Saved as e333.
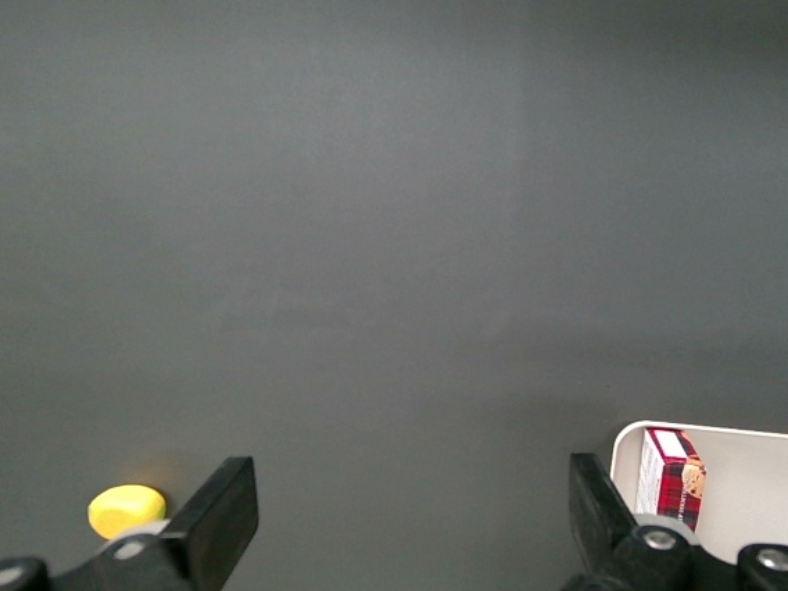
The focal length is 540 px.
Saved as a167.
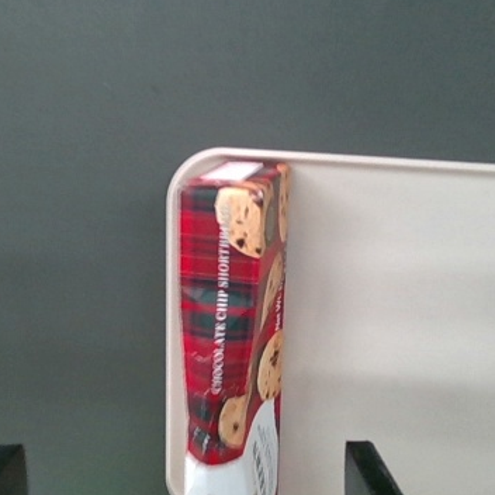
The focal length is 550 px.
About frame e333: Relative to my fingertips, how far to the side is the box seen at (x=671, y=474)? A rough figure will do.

Roughly 23 centimeters to the right.

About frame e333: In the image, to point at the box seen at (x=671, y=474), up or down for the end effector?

The gripper should go down.

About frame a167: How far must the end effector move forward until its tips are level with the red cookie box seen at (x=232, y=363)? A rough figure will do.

5 centimeters ahead.

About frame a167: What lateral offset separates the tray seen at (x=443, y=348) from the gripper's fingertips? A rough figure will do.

Approximately 14 centimeters to the right.

